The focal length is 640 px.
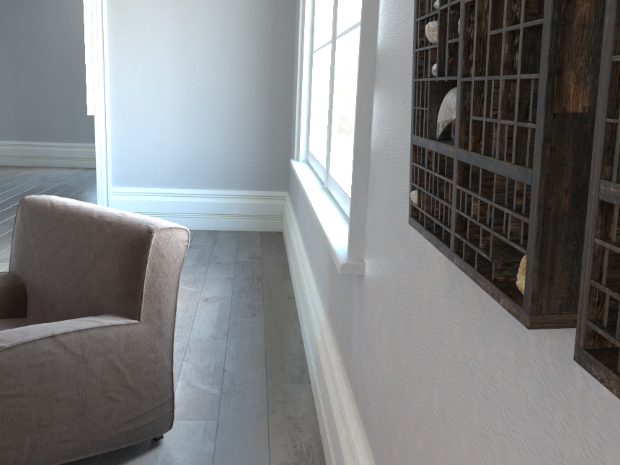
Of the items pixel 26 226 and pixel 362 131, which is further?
pixel 26 226

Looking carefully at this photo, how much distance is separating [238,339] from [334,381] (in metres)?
1.17

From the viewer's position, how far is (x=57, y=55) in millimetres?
9002

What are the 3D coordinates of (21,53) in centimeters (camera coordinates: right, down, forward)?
(-408, -254, 896)

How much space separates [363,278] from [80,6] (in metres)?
8.54

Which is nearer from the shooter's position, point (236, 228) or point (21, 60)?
point (236, 228)

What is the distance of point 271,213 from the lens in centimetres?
562

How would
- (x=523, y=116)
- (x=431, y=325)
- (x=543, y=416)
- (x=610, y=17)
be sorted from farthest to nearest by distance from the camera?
(x=431, y=325) > (x=543, y=416) > (x=523, y=116) > (x=610, y=17)

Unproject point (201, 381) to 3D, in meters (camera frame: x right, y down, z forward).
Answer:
(-0.46, 0.64, 2.72)

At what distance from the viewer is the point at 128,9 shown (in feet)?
17.0

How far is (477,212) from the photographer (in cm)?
73

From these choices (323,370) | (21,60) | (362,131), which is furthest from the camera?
(21,60)

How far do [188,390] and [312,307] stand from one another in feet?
2.19

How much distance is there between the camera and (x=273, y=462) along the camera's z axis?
2153mm

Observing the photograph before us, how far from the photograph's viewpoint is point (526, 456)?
0.71 m

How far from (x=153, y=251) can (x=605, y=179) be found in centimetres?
171

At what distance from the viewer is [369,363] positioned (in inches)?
64.9

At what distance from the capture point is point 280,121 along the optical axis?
18.0 feet

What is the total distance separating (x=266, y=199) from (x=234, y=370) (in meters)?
2.92

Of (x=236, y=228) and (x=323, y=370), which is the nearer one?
(x=323, y=370)

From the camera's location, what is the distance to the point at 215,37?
5.30m

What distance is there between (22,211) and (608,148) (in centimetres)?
233

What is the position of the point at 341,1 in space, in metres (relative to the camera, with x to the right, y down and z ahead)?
(0.13, -1.00, 2.78)
